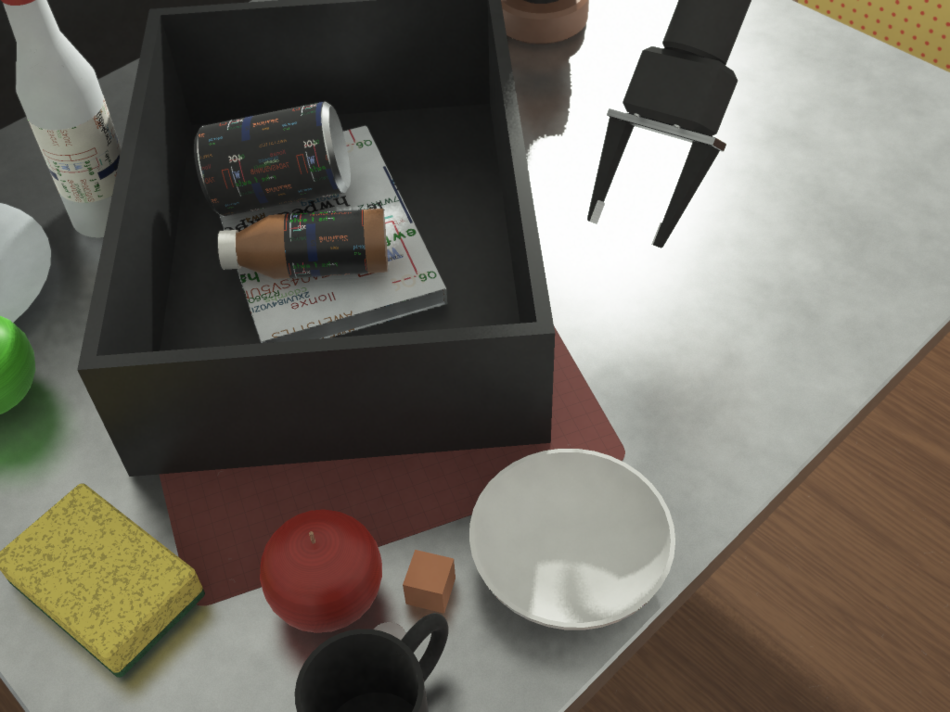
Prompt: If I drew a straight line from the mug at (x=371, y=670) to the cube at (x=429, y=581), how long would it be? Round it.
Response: 7cm

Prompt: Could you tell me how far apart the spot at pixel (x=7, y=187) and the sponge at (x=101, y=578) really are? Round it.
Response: 45cm

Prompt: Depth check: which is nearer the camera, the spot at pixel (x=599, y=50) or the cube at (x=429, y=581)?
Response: the cube at (x=429, y=581)

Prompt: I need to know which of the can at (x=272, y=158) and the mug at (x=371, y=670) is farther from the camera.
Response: the can

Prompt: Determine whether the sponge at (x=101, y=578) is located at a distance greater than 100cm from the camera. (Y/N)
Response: N

